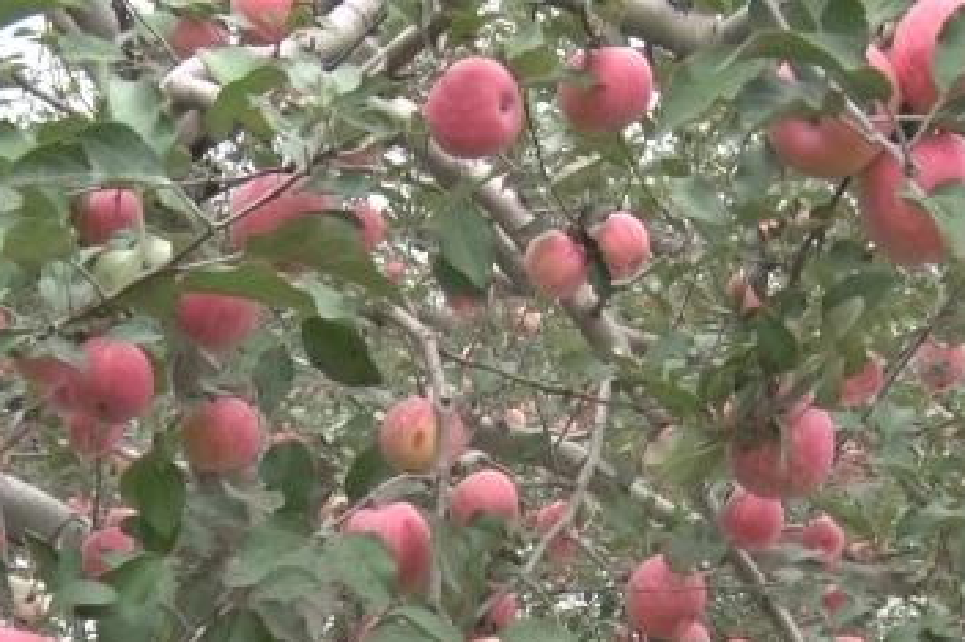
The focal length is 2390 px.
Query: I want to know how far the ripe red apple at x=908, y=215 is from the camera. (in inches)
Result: 55.3 inches
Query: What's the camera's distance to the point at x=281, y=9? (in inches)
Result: 67.3 inches
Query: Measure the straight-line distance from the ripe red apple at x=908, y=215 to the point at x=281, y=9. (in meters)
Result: 0.532 meters
